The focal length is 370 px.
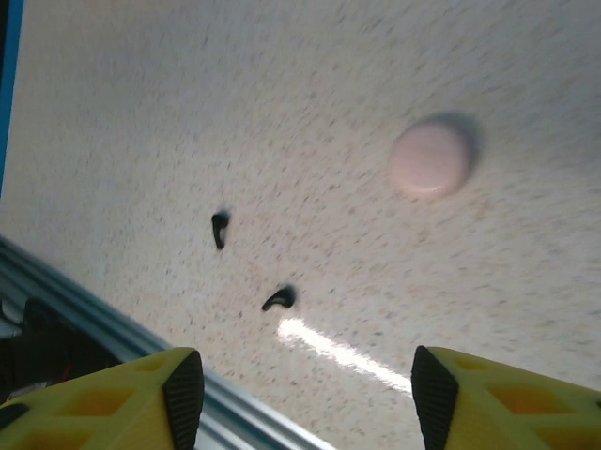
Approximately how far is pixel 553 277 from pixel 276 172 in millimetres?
202

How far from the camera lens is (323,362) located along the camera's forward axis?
27.9 centimetres

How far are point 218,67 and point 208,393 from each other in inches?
11.92

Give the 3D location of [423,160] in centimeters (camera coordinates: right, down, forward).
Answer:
(7.4, -4.2, 22.3)

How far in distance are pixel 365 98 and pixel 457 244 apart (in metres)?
0.12

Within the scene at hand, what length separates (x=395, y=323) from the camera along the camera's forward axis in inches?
9.85

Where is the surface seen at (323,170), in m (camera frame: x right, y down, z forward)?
(0.016, -0.045, 0.279)

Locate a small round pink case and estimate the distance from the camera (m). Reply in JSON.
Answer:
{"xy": [430, 157], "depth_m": 0.221}

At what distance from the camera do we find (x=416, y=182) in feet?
0.74

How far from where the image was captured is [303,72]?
288 mm

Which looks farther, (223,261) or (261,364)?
(223,261)

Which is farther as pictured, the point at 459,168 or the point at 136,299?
the point at 136,299

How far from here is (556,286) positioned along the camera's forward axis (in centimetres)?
20.4

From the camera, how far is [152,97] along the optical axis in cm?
38.2

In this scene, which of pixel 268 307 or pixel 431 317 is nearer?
pixel 431 317

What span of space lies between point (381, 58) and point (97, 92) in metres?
0.35

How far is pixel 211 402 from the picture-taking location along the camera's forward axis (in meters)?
0.34

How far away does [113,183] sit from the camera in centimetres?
41.7
